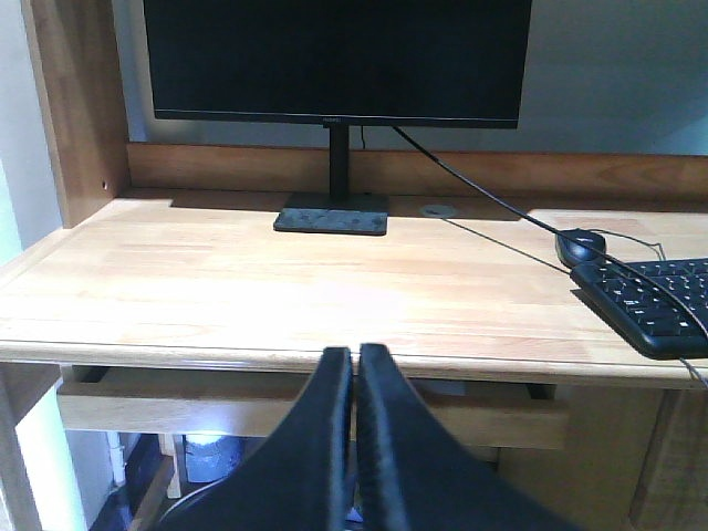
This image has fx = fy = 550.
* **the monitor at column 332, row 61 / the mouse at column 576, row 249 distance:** 429 millimeters.
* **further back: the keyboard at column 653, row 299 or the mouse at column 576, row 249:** The mouse.
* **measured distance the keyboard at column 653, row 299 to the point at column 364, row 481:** 582 millimeters.
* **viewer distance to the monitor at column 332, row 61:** 792 millimeters.
